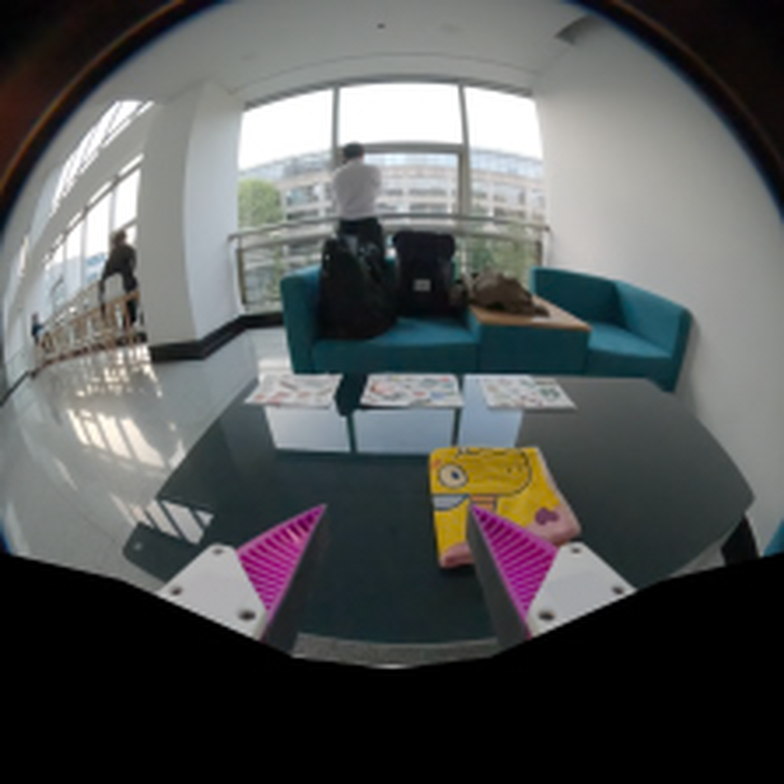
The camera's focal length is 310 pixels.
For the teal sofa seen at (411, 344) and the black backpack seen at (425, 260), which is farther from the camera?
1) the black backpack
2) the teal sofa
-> 1
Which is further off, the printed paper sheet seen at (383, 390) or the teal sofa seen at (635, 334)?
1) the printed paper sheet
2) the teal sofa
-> 2
